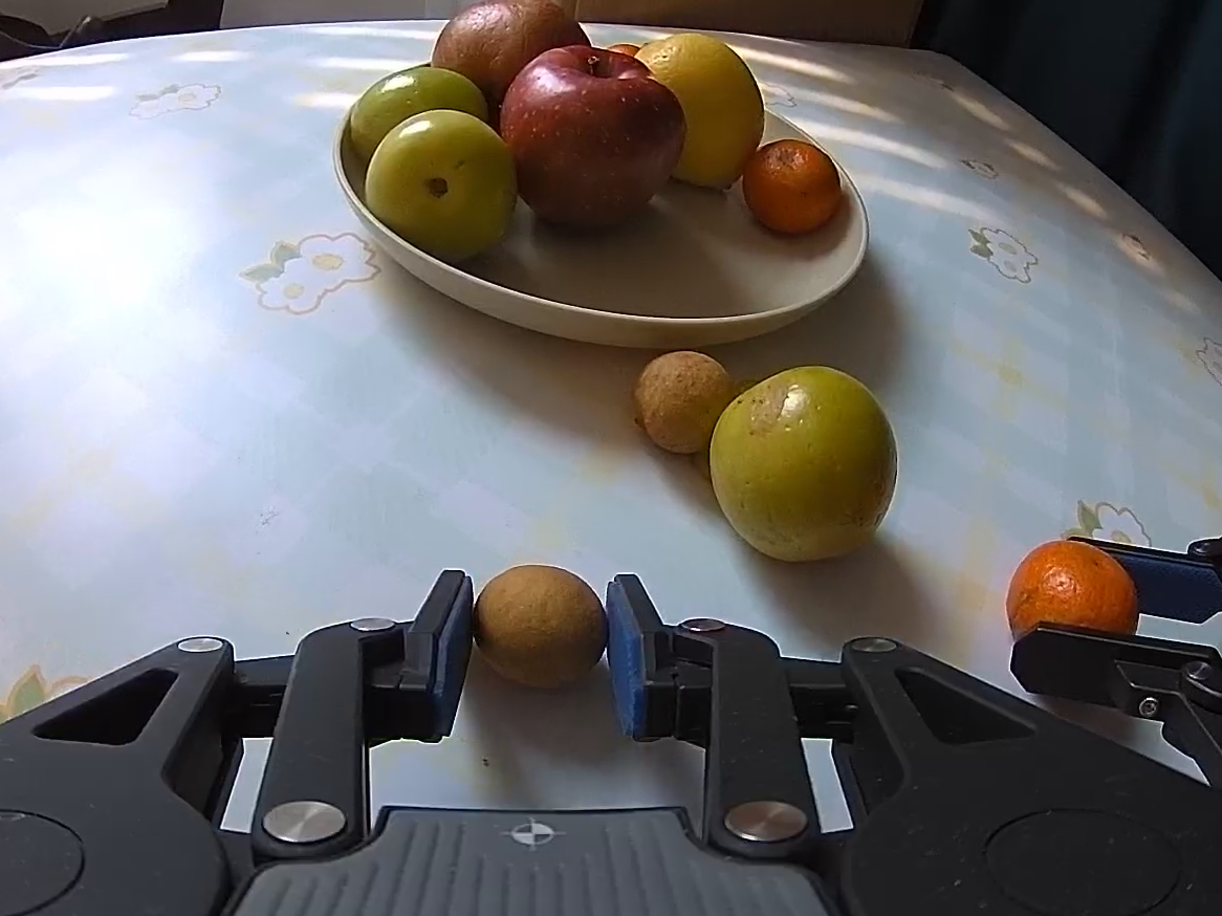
> If this photo were rotated a full 360 degrees, would the large green fruit at (x=802, y=450) end up to the right or left of the red apple at (x=592, y=129)?
A. left
B. right
B
> Would the lemon at (x=715, y=86) need a longer hook than the large green fruit at (x=802, y=450) to pull it in to the camera?
A. yes
B. no
A
> If a depth image from this camera shows near things brighter, would the lemon at (x=715, y=86) appear darker than the large green fruit at (x=802, y=450)?
A. yes
B. no
A
> Starting from the middle of the photo, should the arm slide right or left to touch the large green fruit at (x=802, y=450)?
A. right
B. left
A
